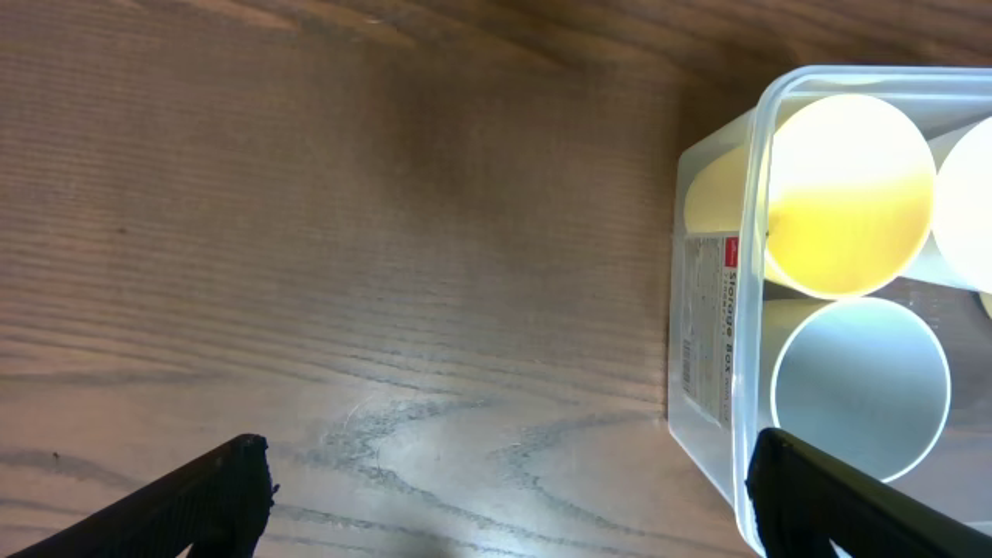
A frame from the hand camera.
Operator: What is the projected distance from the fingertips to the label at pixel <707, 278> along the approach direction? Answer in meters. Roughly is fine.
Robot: about 0.13 meters
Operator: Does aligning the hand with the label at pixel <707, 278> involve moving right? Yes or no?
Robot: yes
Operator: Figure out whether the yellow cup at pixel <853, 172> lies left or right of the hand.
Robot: right
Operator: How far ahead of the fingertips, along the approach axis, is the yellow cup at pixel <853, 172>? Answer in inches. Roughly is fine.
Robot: about 6 inches
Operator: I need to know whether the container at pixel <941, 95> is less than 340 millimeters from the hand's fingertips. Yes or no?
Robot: yes
